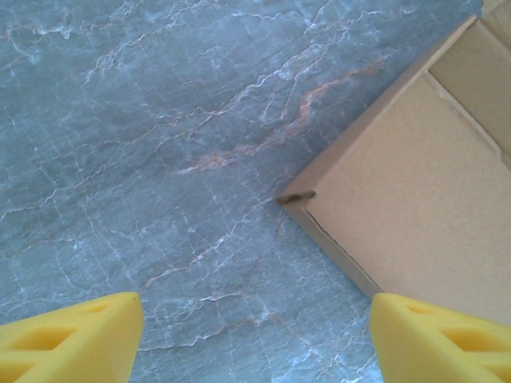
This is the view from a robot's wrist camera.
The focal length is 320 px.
From the tips of the fingers, how far forward along the approach axis is the cardboard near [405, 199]?
(A) 3cm (B) 13cm (C) 6cm (D) 1cm
B
Relative to where the hand is now, is the cardboard left or right?
(A) right (B) left
A
